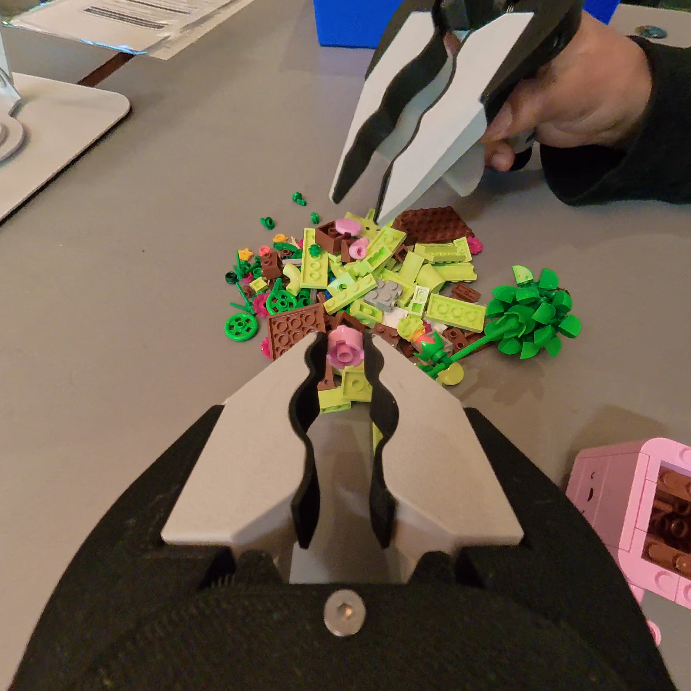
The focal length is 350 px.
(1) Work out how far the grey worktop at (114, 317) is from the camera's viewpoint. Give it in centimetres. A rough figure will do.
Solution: 21 centimetres
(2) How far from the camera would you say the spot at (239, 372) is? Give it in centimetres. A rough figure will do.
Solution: 19 centimetres
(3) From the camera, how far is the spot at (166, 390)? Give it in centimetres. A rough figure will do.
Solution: 19 centimetres
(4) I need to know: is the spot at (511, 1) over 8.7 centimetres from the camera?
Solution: yes
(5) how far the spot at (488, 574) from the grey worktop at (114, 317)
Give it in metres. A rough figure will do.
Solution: 0.23 metres
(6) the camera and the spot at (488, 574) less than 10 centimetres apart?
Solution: yes
